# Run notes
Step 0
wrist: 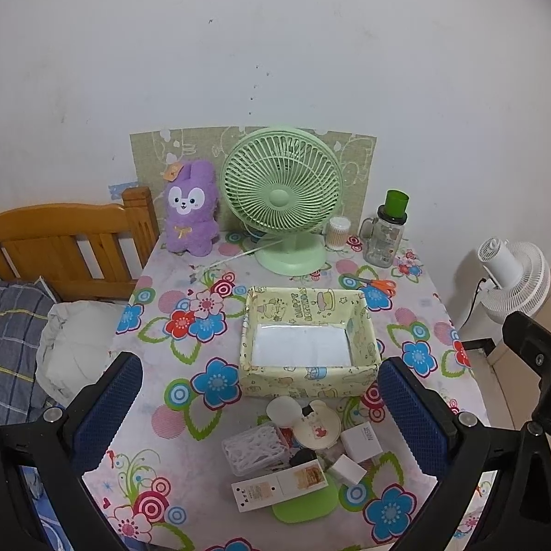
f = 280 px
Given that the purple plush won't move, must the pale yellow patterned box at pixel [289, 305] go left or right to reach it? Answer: left
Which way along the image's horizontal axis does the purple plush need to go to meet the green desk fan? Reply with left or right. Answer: right
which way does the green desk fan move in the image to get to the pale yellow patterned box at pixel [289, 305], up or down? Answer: down
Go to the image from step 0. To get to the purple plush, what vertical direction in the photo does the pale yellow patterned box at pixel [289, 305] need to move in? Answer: up
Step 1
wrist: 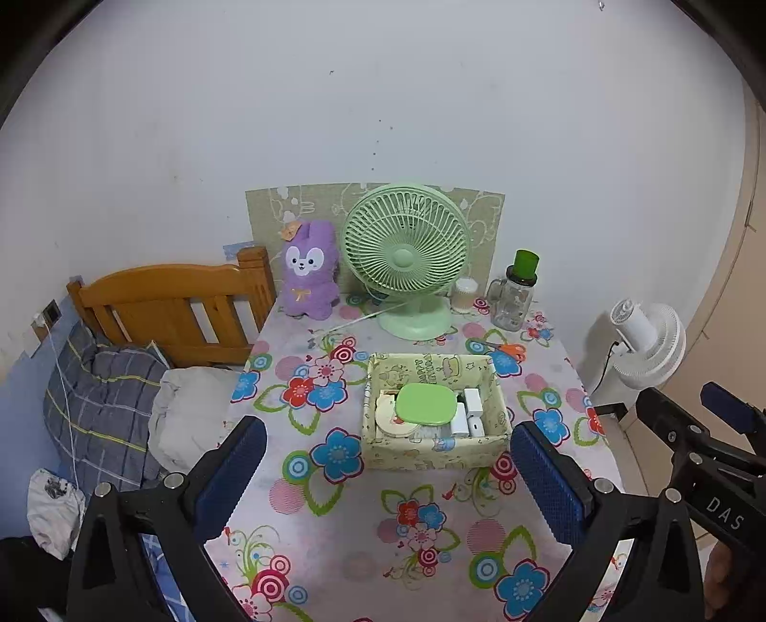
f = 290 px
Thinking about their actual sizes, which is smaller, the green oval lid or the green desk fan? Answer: green oval lid
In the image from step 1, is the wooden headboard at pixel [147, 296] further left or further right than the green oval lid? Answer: left
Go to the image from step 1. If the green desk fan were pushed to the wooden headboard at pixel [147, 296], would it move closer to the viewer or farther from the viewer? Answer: farther
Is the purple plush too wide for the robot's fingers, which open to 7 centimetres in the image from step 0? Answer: Yes.
